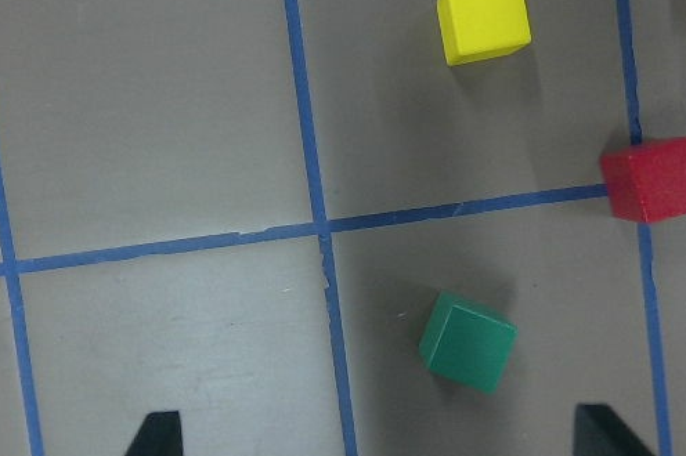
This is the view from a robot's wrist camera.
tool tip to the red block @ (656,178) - 34.9 cm
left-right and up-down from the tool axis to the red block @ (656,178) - 20.9 cm right / 3.5 cm up
